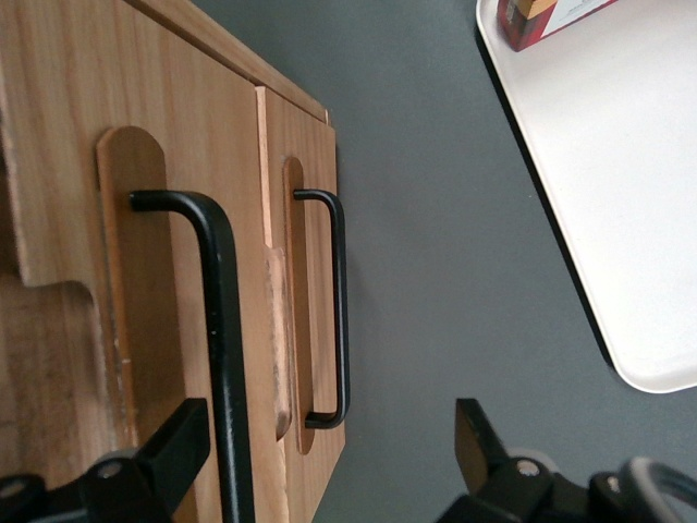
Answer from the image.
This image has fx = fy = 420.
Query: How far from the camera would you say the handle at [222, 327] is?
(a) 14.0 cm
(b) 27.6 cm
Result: a
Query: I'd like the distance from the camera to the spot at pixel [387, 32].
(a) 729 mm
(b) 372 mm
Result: b
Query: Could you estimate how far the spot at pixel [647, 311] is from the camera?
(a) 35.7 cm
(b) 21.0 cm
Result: a
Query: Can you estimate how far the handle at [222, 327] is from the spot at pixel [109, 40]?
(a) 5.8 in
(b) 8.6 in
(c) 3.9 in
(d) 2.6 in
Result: c
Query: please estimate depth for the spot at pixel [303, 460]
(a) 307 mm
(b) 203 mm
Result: a
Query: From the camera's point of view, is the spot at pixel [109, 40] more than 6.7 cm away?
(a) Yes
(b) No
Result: a
